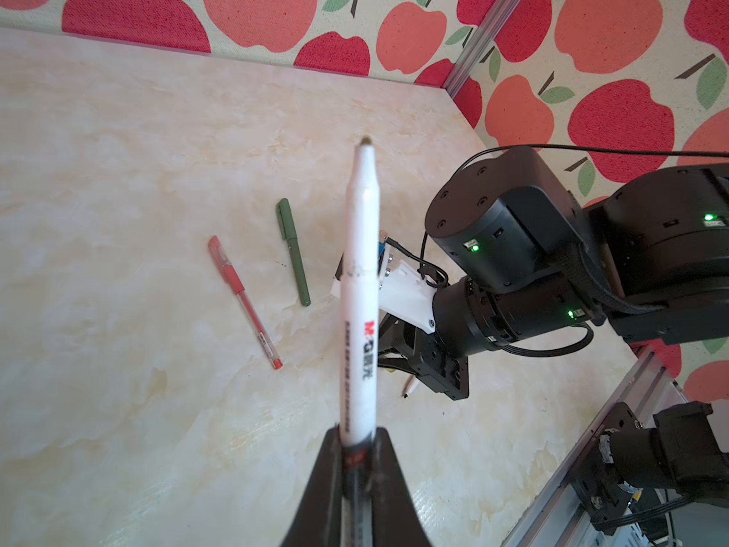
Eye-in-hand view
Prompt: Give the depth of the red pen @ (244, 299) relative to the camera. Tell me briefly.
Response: The camera is 0.32 m from the red pen @ (244, 299).

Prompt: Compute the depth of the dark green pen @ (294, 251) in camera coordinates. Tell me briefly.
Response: It's roughly 0.36 m from the lens.

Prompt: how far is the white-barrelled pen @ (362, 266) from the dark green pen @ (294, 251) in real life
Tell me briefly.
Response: I'd say 0.30 m.

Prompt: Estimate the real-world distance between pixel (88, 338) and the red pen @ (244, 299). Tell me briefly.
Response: 0.13 m

